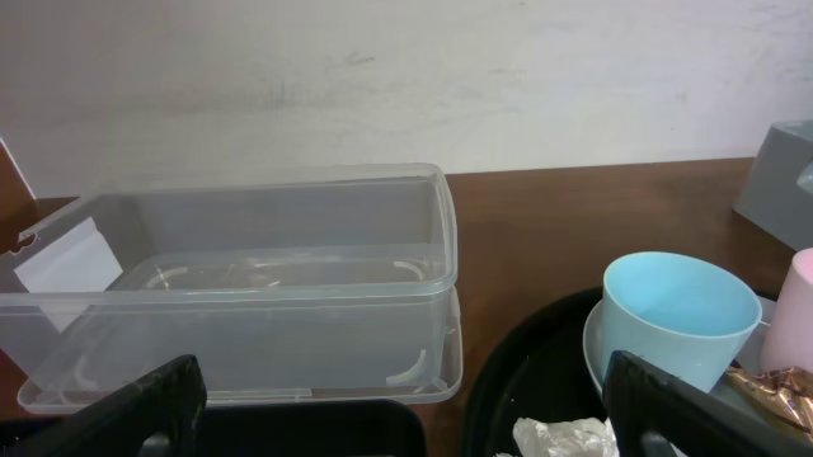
Prompt: Distance the end effector must still advance to draw even with the light-blue cup?
Response: about 14.4 cm

Prompt: Determine the left-right offset of the light-blue cup from the fingertips.
Response: 17.8 cm right

